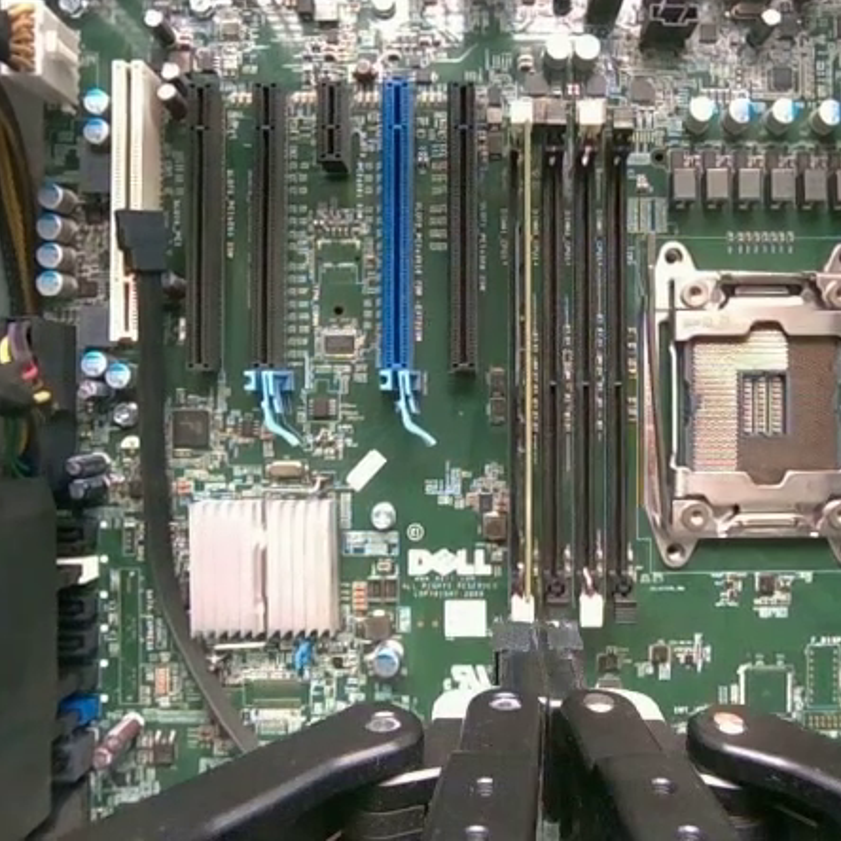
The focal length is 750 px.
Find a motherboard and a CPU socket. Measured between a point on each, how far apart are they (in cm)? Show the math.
Motherboard: at (536, 339), depth ≈ 23.6 cm
CPU socket: at (768, 415), depth ≈ 23.7 cm
Difference in the image plane ≈ 7.8 cm
Depth difference = 23.7 - 23.6 = 0.1 cm
Distance = √(difference in the image plane² + depth difference²) = √(7.8² + 0.1²) = 7.8 cm
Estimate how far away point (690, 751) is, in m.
0.099
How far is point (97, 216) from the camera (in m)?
0.238
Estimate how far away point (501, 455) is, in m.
0.238
